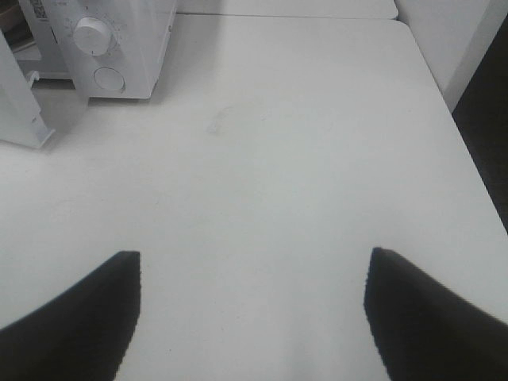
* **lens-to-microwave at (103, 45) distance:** 435 mm.
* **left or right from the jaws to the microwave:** Left.
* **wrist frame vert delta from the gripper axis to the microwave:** 49 mm up.
